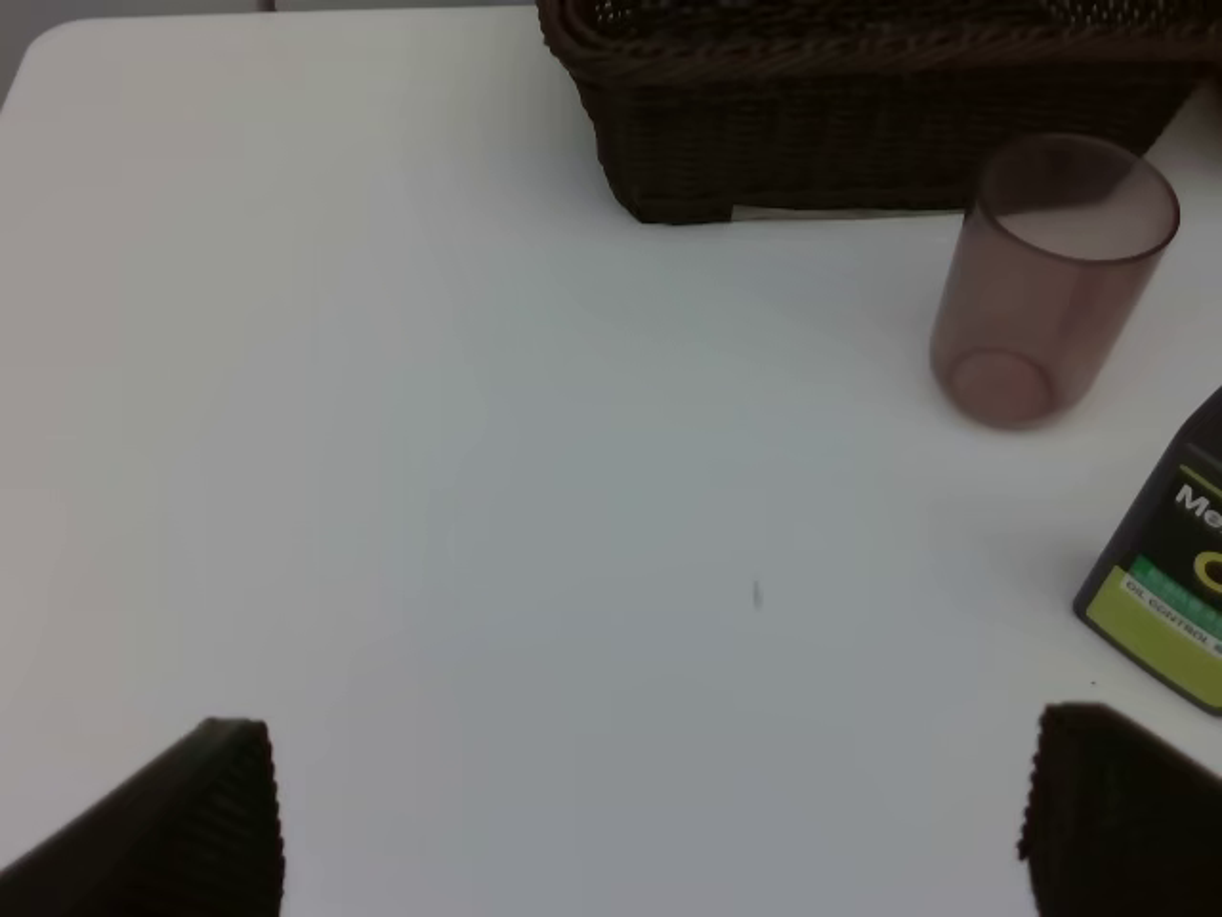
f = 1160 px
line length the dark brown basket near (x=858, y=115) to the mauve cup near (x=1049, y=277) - 134 millimetres
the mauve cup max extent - 116 millimetres
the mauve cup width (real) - 68 millimetres
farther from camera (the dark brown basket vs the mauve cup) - the dark brown basket
